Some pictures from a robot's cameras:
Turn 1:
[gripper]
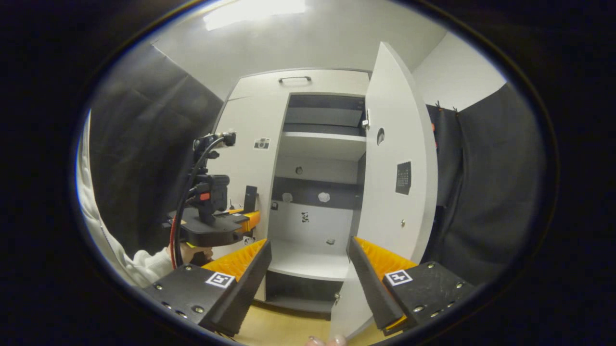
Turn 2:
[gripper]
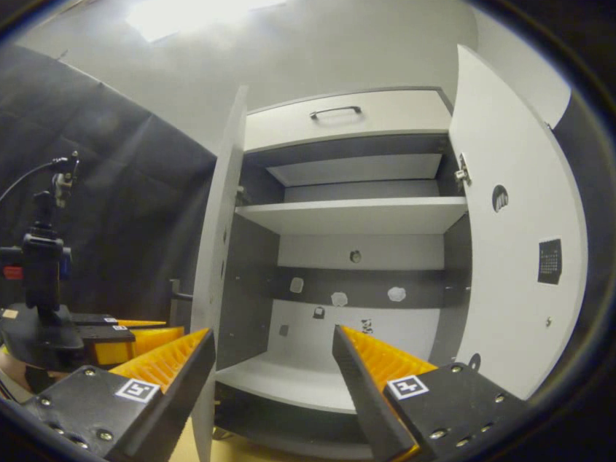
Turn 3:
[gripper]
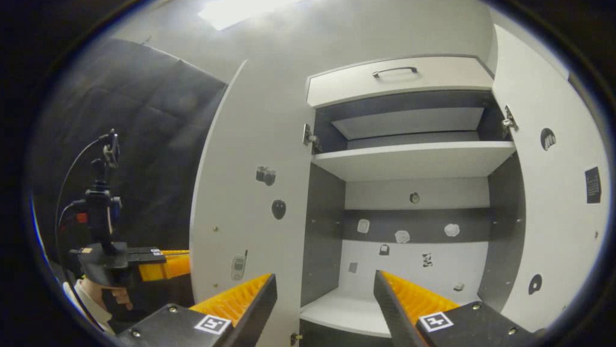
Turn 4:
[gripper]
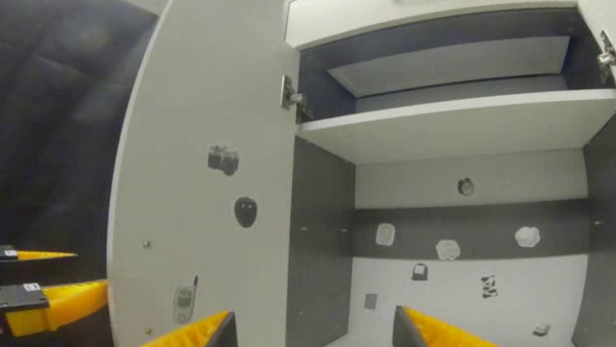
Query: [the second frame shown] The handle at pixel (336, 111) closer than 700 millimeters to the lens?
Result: yes
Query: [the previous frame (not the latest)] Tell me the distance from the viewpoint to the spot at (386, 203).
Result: 567 millimeters
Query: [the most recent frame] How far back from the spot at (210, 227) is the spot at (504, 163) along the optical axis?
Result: 202 millimeters
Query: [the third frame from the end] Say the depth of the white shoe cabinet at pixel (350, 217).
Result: 448 millimeters
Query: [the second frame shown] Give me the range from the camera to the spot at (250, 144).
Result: 466 millimeters
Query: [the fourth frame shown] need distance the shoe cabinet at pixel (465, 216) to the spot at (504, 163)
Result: 136 millimeters
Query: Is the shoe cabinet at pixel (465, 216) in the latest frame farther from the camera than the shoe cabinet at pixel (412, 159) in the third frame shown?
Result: yes
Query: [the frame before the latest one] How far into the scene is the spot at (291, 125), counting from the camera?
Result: 388 millimeters
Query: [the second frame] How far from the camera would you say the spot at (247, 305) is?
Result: 538 millimeters
